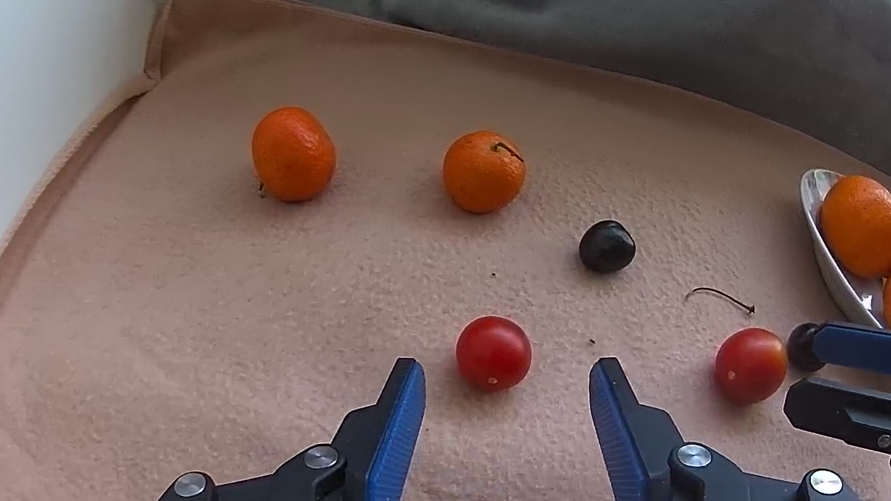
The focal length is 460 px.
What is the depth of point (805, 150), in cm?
34.2
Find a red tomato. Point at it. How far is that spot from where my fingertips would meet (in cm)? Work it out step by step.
Where the fingertips would meet: at (507, 371), depth ≈ 13.1 cm
Red tomato: at (494, 353), depth ≈ 14.3 cm
Forward = object depth - fingertip depth = 14.3 - 13.1 = 1.2 cm
Right of the fingertips ≈ -0.4 cm
Down from the fingertips ≈ -0.2 cm
Total distance = sqrt(forward^2 + right^2 + down^2) = sqrt(1.2^2 + (-0.4)^2 + (-0.2)^2) = 1.3 cm
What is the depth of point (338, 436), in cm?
8.3
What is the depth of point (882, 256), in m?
0.220
